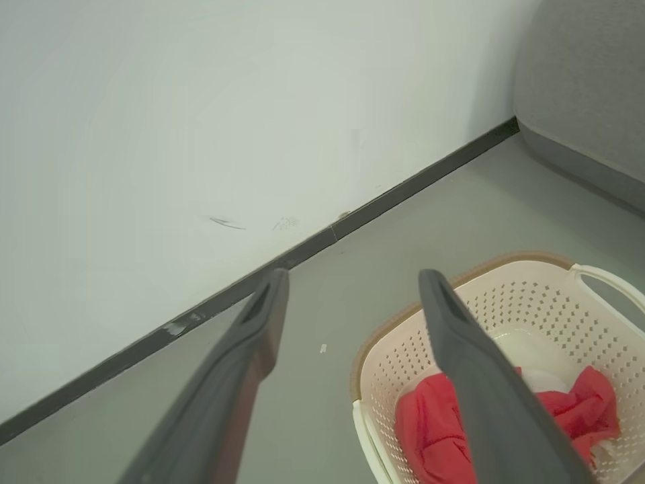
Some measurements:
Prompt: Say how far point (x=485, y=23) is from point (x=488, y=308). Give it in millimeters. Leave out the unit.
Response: 452

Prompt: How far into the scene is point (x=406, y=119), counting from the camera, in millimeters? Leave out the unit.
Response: 559

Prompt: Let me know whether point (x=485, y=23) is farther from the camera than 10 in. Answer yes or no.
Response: yes

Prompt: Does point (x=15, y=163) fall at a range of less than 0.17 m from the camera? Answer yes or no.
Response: no

